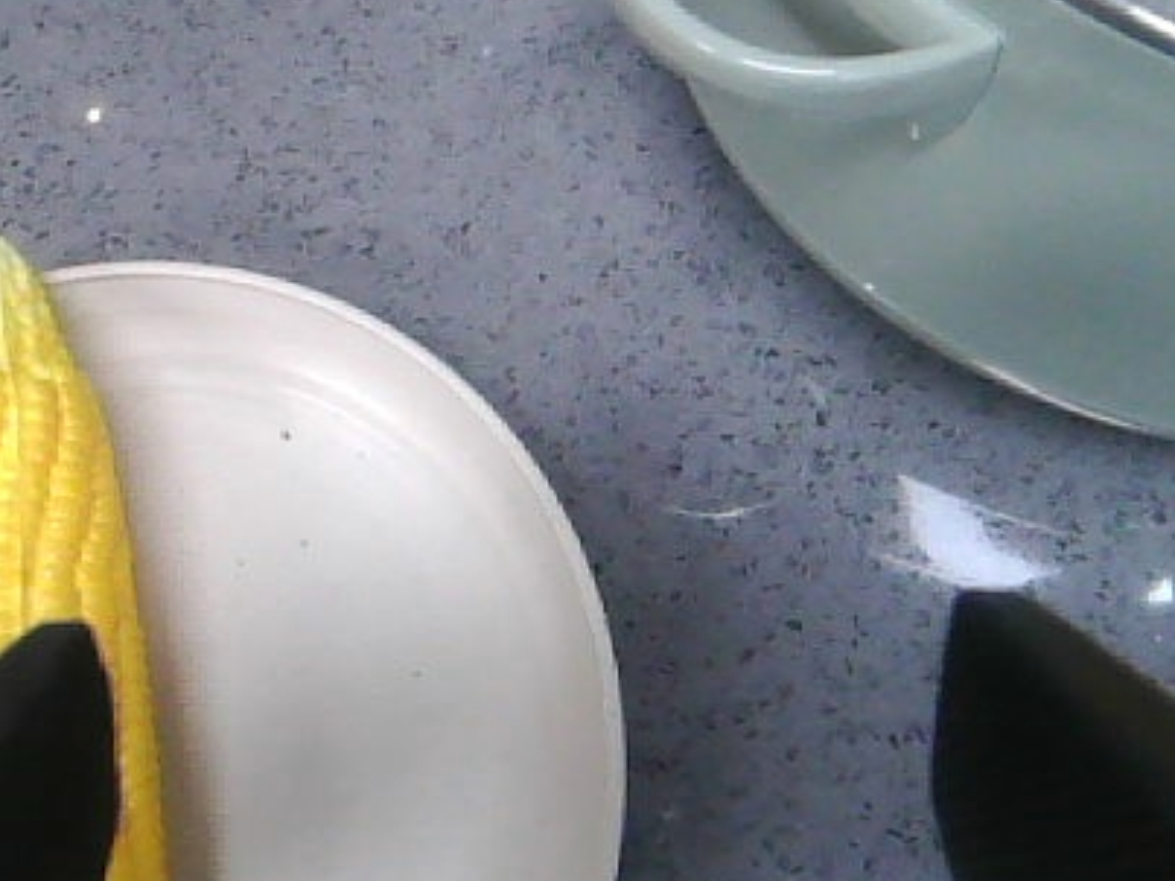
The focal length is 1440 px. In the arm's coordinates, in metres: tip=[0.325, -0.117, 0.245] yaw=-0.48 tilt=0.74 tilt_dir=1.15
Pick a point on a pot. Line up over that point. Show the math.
Pot: pixel (1135, 138)
Where the gripper would land: (560, 799)
Gap right in the image ~ 0.083 m
Gap up in the image ~ 0.084 m
Image right, in the arm's axes = (cos(yaw), sin(yaw)) = (cos(-0.48), sin(-0.48)) = (0.887, -0.462)
Image up, in the arm's axes = (-sin(yaw), cos(yaw)) = (0.462, 0.887)
Move = gap right * image right + gap up * image up = 0.083 * (0.887, -0.462) + 0.084 * (0.462, 0.887) = (0.112, 0.036) m
Goal = tip + move = (0.325, -0.117) + (0.112, 0.036) = (0.437, -0.081) m
Length of the move = sqrt(0.112**2 + 0.036**2) = 0.118 m
Lined up already (within 0.02 m)? 0.118 >= 0.02, so no
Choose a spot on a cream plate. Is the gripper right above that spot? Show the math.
Cream plate: pixel (386, 663)
Where the gripper would land: (560, 799)
Gap right in the image ~ -0.034 m
Gap up in the image ~ 0.026 m
Image right, in the arm's axes = (cos(yaw), sin(yaw)) = (cos(-0.48), sin(-0.48)) = (0.887, -0.462)
Image up, in the arm's axes = (-sin(yaw), cos(yaw)) = (0.462, 0.887)
Move = gap right * image right + gap up * image up = -0.034 * (0.887, -0.462) + 0.026 * (0.462, 0.887) = (-0.018, 0.039) m
Goal = tip + move = (0.325, -0.117) + (-0.018, 0.039) = (0.307, -0.078) m
Length of the move = sqrt((-0.018)**2 + 0.039**2) = 0.043 m
Lined up (within 0.02 m)? 0.043 >= 0.02, so no
